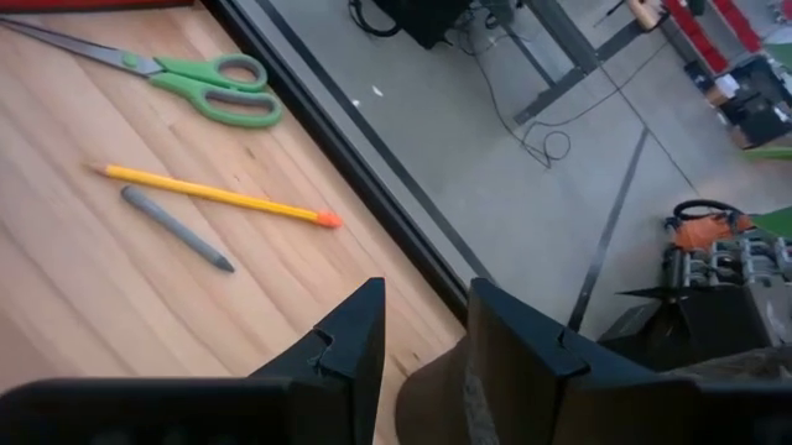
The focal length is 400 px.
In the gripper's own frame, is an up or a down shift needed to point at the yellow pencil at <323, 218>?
Go down.

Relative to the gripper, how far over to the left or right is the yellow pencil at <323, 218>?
Looks like 7.0 cm left.

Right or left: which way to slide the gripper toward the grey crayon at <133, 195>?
I'm going with left.

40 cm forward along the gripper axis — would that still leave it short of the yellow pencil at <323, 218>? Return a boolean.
False

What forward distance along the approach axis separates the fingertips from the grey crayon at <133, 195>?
Approximately 15.8 cm.

